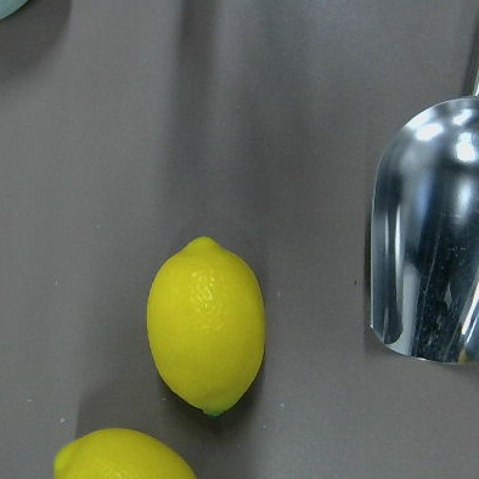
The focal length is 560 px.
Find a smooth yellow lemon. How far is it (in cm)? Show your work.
Position in the image: (206, 308)
Edge pixels: (206, 237), (206, 412)
Span in the image = 412 − 237 = 175 px
Physical span ≈ 9.1 cm
Depth = focal length × physical span ÷ span in the image = 560 × 9.1 ÷ 175 = 29.1 cm
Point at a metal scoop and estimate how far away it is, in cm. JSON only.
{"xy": [473, 180], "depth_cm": 30.7}
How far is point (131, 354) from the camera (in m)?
0.346
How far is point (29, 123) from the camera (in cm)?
37.7
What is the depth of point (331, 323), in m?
0.334
